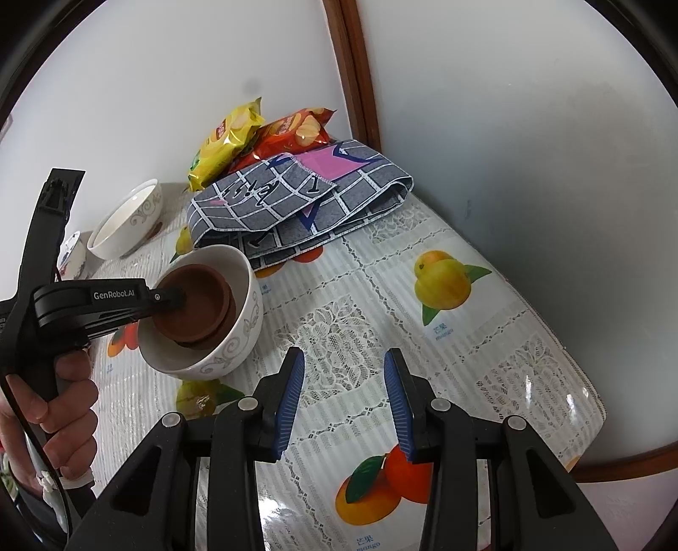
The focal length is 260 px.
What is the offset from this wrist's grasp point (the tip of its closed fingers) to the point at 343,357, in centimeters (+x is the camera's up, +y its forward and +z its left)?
(-1.7, 6.7, 0.2)

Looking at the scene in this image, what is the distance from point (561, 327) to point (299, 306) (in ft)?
1.146

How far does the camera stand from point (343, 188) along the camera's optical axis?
281 mm

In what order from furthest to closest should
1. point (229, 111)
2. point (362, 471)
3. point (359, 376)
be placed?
point (229, 111), point (359, 376), point (362, 471)

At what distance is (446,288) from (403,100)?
37.9 centimetres

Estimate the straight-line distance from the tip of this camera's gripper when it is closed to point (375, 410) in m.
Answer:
0.066

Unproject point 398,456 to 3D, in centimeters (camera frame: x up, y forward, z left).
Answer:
(-11.2, 14.7, -3.6)

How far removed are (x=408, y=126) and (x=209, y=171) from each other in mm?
370

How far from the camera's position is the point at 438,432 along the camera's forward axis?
0.224 ft

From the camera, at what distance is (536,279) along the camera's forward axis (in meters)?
0.298

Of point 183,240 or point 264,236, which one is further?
point 183,240

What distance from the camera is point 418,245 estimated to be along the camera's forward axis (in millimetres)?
252

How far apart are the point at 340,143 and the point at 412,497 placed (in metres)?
0.408

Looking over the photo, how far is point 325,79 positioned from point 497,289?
1.774 ft

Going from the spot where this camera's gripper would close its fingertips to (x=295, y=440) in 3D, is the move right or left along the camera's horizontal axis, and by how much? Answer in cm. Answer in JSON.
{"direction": "left", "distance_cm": 3.6}

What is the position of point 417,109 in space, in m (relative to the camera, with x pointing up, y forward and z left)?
(0.309, 0.361, -0.125)

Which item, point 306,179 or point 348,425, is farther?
point 306,179

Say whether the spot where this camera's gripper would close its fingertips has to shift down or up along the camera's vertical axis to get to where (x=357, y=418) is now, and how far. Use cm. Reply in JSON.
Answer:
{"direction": "down", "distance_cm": 5.4}

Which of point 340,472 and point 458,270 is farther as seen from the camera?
point 458,270

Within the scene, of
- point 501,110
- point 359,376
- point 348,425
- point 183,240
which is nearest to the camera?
point 348,425

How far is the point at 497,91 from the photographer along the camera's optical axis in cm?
20.3

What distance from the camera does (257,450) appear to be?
0.064 metres

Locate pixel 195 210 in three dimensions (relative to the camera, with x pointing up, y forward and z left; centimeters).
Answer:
(9.6, 27.2, 18.3)

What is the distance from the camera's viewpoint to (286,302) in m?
0.237

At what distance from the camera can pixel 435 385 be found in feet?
0.561

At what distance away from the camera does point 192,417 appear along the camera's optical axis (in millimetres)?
178

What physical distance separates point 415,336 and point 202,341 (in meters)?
0.167
